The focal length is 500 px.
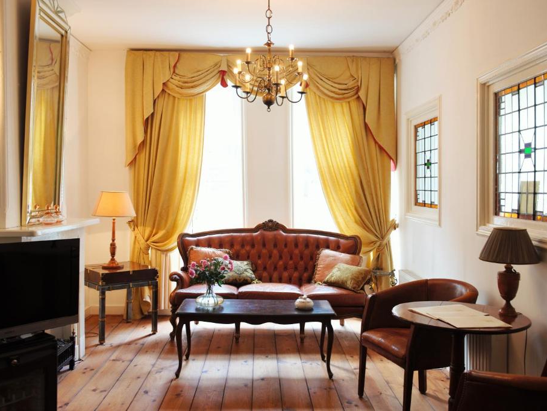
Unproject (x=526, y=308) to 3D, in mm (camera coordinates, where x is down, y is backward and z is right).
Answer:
(642, -3121, 1585)

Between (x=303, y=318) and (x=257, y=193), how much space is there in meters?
2.43

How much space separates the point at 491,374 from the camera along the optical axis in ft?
6.51

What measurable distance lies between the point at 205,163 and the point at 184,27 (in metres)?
1.63

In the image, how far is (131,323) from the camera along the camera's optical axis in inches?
222

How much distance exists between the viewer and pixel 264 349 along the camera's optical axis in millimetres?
4687

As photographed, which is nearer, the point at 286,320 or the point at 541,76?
the point at 541,76

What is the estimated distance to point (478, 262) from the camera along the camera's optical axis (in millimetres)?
3717

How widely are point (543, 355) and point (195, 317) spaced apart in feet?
7.99

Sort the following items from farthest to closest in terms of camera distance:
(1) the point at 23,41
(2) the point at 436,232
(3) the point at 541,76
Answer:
(2) the point at 436,232, (1) the point at 23,41, (3) the point at 541,76

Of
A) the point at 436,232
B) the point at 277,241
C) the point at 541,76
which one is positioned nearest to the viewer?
the point at 541,76

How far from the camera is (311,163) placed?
6151mm

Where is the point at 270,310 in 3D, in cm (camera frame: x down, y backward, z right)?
(84, -406, -2)

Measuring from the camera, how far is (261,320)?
3.98m

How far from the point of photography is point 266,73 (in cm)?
457

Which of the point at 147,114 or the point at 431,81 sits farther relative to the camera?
the point at 147,114

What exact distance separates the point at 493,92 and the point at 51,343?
11.3ft

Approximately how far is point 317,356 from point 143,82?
11.8ft

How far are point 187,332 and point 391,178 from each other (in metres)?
3.10

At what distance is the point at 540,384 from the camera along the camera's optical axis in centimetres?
191

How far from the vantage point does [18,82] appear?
3.63m

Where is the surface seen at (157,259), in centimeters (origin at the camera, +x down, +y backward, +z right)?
(63, -590, -135)
